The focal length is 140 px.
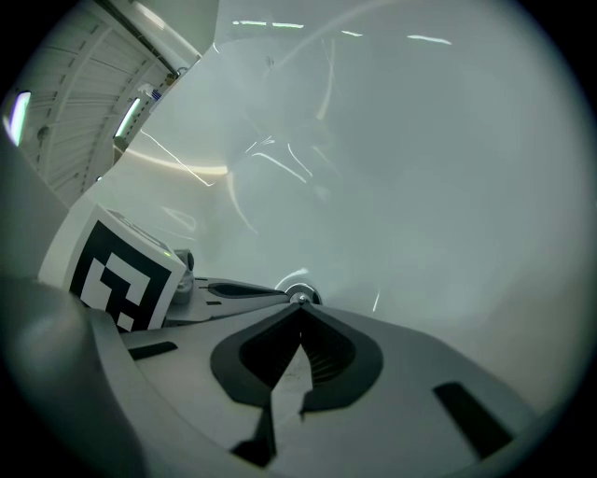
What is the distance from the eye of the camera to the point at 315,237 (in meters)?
0.208

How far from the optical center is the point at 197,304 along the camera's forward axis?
0.095 meters

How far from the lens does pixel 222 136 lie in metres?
0.505

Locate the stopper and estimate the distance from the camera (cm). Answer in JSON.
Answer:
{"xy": [300, 297], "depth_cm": 19.2}

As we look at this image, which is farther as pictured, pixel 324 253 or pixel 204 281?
pixel 324 253

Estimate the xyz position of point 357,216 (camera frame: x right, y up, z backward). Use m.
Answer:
(0.070, 0.024, -0.164)

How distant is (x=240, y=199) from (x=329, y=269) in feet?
1.157

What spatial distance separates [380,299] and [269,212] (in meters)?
0.257

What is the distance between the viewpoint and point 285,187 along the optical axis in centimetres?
28.6

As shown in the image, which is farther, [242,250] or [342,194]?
[242,250]

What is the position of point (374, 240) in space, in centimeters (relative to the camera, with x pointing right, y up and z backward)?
(8.3, -0.5, -14.7)

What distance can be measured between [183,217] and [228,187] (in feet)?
0.658

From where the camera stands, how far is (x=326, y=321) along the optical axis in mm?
72

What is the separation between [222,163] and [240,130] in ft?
0.589

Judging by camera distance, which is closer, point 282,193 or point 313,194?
point 313,194

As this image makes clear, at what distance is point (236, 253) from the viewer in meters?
0.317

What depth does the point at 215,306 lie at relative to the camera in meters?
0.103

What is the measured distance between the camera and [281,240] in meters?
0.254
